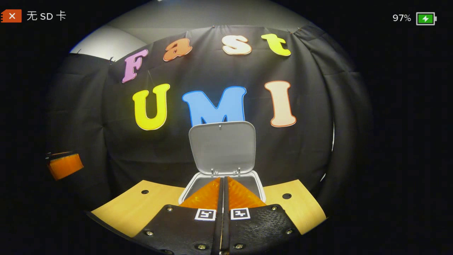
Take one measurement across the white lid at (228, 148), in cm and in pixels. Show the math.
Actual size ≈ 18.5 cm
Endpoints: (192, 151), (255, 146)
Apparent size = √((255 − 192)² + (151 − 146)²) = 63 px
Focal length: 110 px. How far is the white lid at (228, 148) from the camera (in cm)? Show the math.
Depth = focal length × actual size ÷ apparent size = 110 × 18.5 ÷ 63 = 32.3 cm
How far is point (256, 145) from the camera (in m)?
0.592
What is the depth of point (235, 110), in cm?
56.6
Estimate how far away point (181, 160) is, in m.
0.610
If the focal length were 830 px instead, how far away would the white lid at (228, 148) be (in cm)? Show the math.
Depth = focal length × actual size ÷ apparent size = 830 × 18.5 ÷ 63 = 243.7 cm
